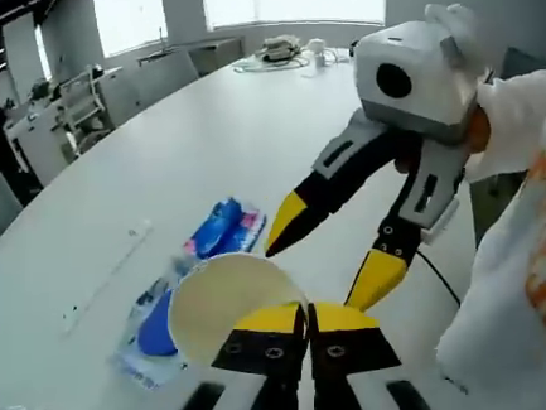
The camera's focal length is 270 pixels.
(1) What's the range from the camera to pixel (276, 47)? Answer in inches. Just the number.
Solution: 52.8
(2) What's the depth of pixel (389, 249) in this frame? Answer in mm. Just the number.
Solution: 136
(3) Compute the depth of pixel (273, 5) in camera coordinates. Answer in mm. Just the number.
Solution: 1918
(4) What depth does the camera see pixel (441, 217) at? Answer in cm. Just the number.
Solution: 12.5
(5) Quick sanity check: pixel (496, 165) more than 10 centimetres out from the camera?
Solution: Yes
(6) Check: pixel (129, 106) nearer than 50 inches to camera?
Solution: No
